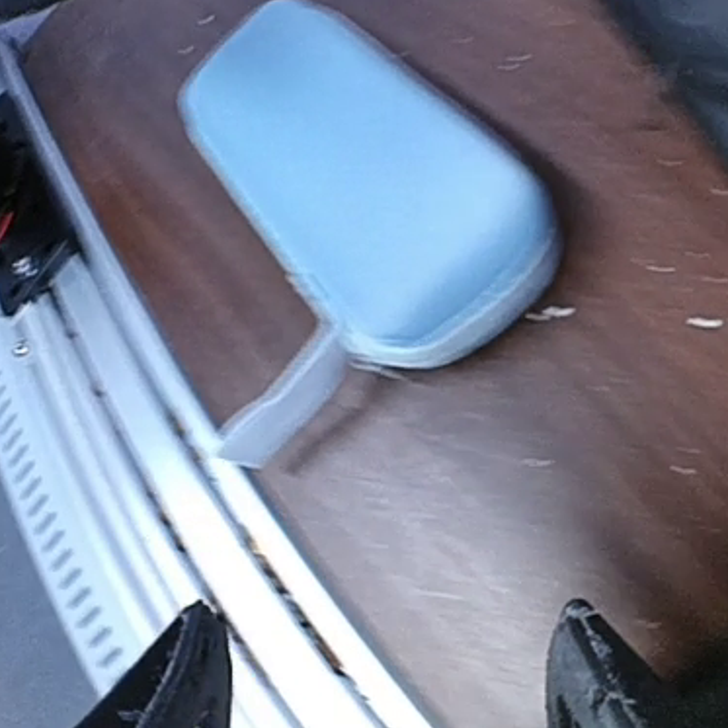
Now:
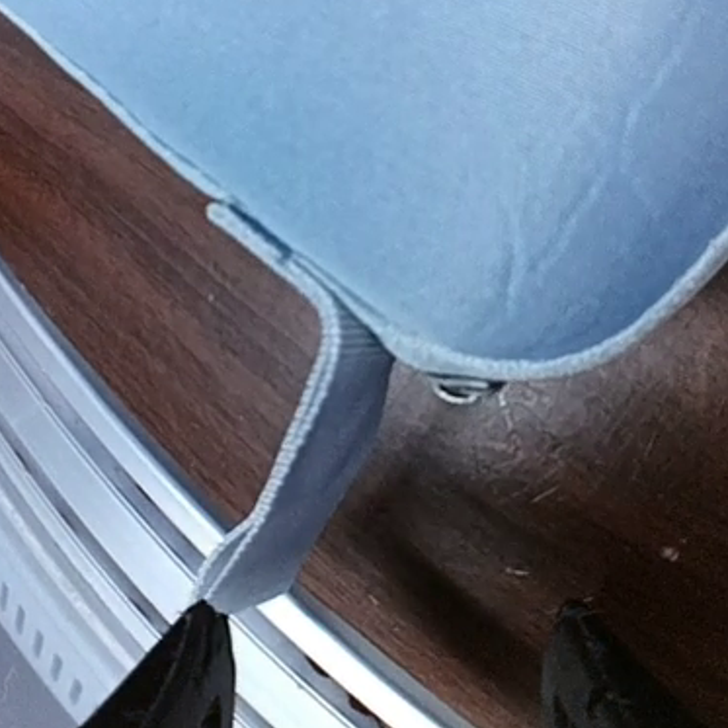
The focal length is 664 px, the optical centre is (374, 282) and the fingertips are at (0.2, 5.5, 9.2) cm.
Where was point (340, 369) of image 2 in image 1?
[330, 348]
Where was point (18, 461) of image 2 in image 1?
[94, 395]
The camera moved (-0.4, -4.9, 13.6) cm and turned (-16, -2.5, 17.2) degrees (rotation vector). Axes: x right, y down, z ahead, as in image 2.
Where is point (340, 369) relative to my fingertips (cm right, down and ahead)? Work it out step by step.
In image 1: (330, 348)
Lens distortion: small
Without the rotation = (330, 348) rotated by (16, 2.5, -17.2) degrees = (352, 170)
Parallax in y = 170 − 369 = -199 px
Pixels from centre = 170 − 282 = -112 px
Depth = (focal length × move down − pixels from centre × move ahead) / parallax = (664 × (-4.9) − (-112) × 13.6) / (-199) = (-3253.6 − (-1523.2)) / (-199) = -1730.4 / (-199) = 8.7 cm
Right of the camera = (x − centre x) × depth / focal length = (340 − 374) × 8.7 / 664 = -0.4 cm
Down from the camera = (y − centre y) × depth / focal length = (369 − 282) × 8.7 / 664 = 1.1 cm
Offset = (right, down, depth) − fingertips = (-0.4, 1.1, 8.7) − (0.2, 5.5, 9.2) = (-0.6, -4.4, -0.5) cm
Between the fingers? no
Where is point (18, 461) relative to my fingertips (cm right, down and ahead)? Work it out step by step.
In image 1: (94, 395)
Lens distortion: noticeable, but triangulation still works here
Without the rotation = (94, 395) rotated by (16, 2.5, -17.2) degrees = (150, 281)
Parallax in y = 281 − 461 = -180 px
Pixels from centre = 281 − 282 = -1 px
Depth = (focal length × move down − pixels from centre × move ahead) / parallax = (664 × (-4.9) − (-1) × 13.6) / (-180) = (-3253.6 − (-13.6)) / (-180) = -3240 / (-180) = 18.0 cm
Right of the camera ≈ -11.0 cm
Down from the camera ≈ 5.5 cm
Offset = (right, down, depth) − fingertips = (-11.0, 5.5, 18.0) − (0.2, 5.5, 9.2) = (-11.2, 0.0, 8.8) cm
Between the fingers? no
